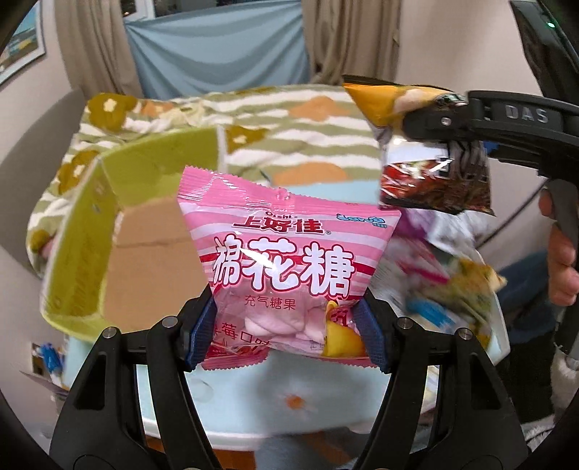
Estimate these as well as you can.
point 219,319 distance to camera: 8.7 cm
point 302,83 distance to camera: 135.6 cm
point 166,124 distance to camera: 85.1 cm
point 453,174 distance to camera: 10.6 cm
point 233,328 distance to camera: 8.6 cm
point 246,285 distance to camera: 8.1 cm
